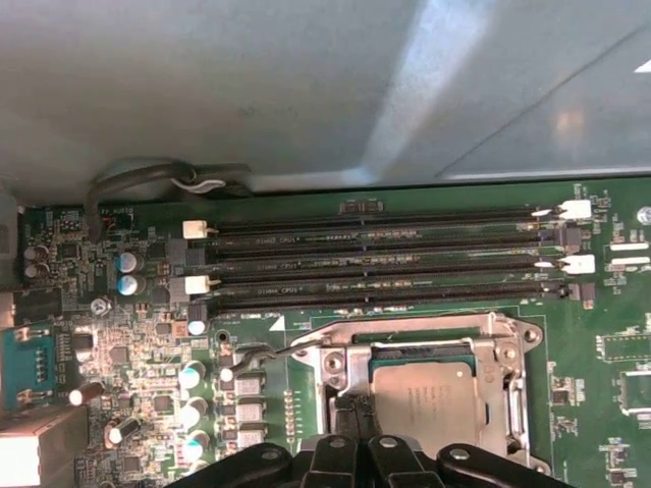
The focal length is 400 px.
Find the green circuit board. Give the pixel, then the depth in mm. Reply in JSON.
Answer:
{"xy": [131, 335], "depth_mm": 164}

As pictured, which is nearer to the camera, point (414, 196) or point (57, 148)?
point (57, 148)

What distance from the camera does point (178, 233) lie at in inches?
6.49

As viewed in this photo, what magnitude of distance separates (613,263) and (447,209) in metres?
0.073

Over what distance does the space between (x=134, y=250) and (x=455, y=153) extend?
12.9cm

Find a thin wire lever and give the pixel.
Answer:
(274, 354)

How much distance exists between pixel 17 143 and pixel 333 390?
0.421ft

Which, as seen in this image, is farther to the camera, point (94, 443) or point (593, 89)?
point (94, 443)

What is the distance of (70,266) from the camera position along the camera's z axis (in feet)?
0.541

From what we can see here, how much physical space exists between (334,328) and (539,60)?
122 mm

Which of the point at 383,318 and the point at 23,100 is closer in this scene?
the point at 23,100

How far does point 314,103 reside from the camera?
0.279ft

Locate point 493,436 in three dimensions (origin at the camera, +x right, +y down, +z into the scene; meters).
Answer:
(0.066, 0.075, 0.155)

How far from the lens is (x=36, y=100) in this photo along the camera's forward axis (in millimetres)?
76

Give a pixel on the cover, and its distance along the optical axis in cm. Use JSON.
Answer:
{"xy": [359, 363], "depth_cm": 15.5}

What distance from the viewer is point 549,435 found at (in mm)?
162

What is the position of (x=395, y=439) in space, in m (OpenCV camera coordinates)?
(0.020, 0.056, 0.114)

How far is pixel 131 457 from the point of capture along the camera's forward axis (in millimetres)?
162

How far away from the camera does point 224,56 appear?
0.064m

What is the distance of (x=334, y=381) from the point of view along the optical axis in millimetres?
157
